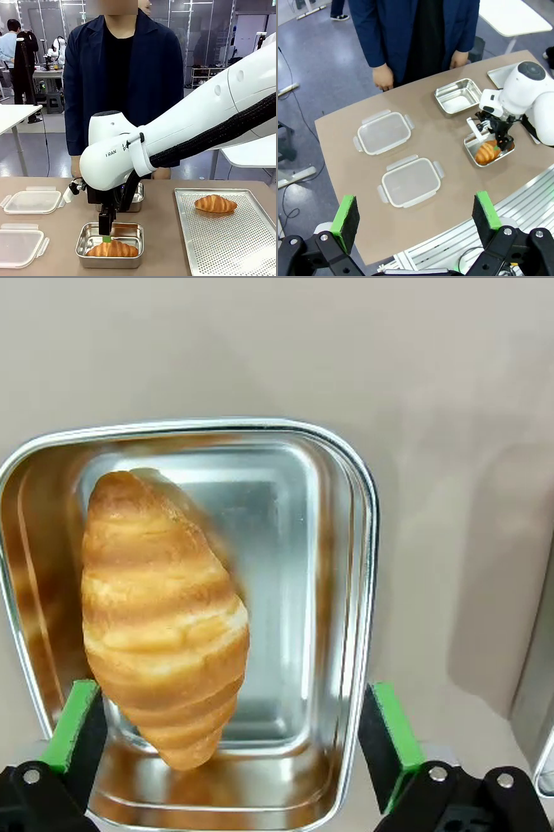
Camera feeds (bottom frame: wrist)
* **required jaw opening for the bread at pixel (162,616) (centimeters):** 6.7
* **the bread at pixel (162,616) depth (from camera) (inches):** 6.6
